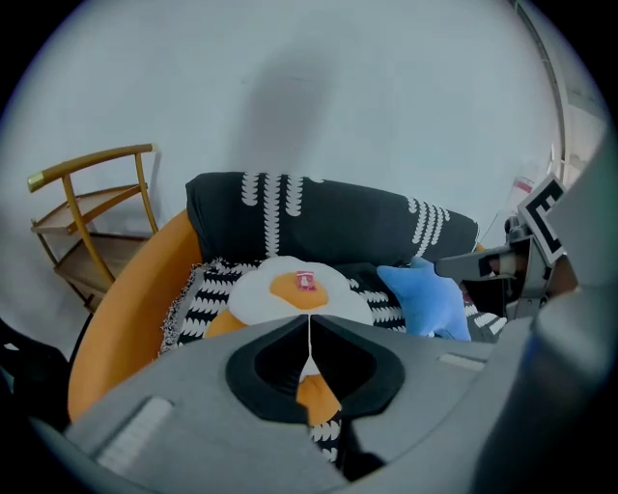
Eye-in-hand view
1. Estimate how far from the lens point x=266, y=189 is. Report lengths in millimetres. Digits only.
396
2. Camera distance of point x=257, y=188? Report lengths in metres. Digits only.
0.390
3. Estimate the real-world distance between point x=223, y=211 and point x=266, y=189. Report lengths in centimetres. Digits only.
14.7
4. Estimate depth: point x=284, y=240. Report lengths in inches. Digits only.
18.2
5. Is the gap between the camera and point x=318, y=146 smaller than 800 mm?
yes
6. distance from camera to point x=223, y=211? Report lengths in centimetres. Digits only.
39.4
